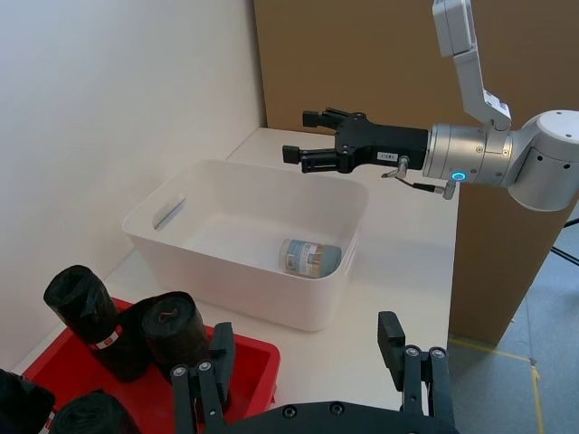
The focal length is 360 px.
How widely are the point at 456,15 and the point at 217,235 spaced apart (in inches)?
18.02

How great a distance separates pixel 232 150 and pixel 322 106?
9.25 inches

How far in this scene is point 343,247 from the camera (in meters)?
0.549

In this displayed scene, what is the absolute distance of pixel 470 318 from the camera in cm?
104.9

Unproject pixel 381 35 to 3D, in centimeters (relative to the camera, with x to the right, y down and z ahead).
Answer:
(17.8, -34.9, 70.0)

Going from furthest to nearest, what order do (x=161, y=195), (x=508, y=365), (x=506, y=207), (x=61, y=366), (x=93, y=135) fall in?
(x=508, y=365), (x=506, y=207), (x=161, y=195), (x=93, y=135), (x=61, y=366)

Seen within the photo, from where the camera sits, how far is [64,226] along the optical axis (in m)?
0.470

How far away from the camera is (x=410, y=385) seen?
5.70 inches

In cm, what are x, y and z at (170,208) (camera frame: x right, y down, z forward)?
(-18.8, -0.6, 55.4)

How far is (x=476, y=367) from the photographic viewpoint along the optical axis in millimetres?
1061

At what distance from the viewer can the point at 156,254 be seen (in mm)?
454

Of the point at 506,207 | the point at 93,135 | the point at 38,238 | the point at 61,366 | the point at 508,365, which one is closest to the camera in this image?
the point at 61,366

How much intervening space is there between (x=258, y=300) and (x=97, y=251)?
0.881ft

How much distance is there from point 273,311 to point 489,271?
0.734 metres

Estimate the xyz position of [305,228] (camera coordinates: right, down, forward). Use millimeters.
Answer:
(23, 26, 583)

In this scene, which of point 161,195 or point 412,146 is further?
point 161,195

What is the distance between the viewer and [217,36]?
71.1 cm

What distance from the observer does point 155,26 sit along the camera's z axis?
55.7 cm

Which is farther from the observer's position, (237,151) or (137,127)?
(237,151)

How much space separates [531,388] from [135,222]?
3.765 ft

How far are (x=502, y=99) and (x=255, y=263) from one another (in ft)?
1.854

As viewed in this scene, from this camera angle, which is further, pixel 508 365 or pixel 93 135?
pixel 508 365

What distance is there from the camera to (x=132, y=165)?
561 millimetres
